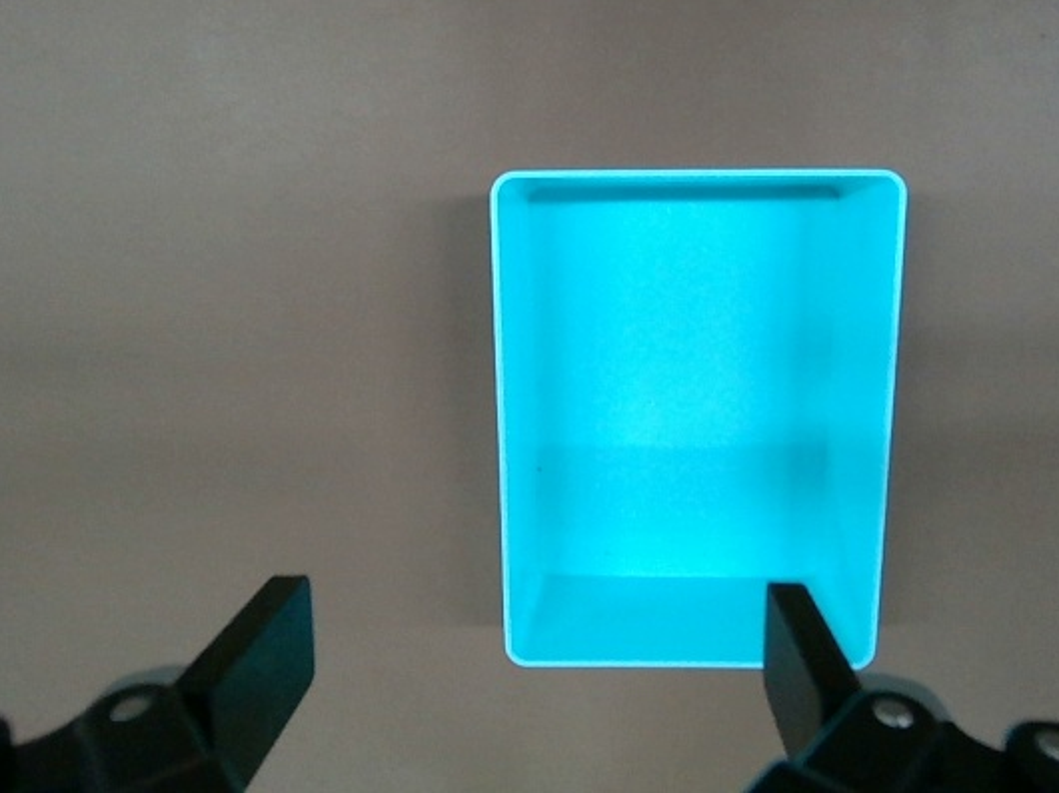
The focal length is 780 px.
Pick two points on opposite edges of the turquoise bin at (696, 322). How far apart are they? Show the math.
Actual span ≈ 24.6 cm
Opposite edges: (498, 418), (890, 418)
Span in the image = 890 - 498 = 392 px
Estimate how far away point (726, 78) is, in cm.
53.2
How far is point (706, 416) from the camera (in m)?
0.569
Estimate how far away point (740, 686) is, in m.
0.611
